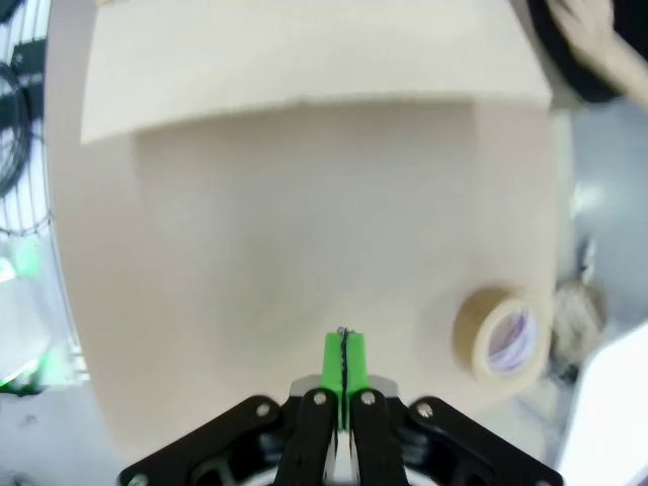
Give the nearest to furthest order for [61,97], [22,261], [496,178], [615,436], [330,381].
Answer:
[330,381] < [61,97] < [496,178] < [22,261] < [615,436]

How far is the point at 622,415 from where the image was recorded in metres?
0.57

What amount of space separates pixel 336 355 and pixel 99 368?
34.4 centimetres

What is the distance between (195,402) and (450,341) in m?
0.30

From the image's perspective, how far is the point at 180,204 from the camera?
0.33 m

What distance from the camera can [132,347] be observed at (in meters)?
0.34

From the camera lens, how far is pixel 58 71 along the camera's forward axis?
11.05 inches

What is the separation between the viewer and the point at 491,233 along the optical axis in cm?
40.3

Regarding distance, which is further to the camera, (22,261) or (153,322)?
(22,261)

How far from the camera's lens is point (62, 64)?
280 mm

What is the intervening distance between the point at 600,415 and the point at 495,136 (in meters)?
0.62

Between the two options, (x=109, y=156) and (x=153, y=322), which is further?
(x=153, y=322)

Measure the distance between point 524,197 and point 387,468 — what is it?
0.42 m

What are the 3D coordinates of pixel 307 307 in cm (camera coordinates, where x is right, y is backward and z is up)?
(-1.8, -37.4, -5.7)

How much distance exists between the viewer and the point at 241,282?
35.7 centimetres

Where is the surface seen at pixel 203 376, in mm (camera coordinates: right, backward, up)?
(-131, -362, -134)

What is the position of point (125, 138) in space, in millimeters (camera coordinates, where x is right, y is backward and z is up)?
(-198, -312, 112)

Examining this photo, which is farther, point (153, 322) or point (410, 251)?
point (410, 251)

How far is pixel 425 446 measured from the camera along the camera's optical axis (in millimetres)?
91

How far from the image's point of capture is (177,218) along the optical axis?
1.101 feet

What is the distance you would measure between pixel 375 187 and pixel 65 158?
0.33 meters

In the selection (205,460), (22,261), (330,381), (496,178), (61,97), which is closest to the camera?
(205,460)

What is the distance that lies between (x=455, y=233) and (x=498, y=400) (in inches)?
10.12
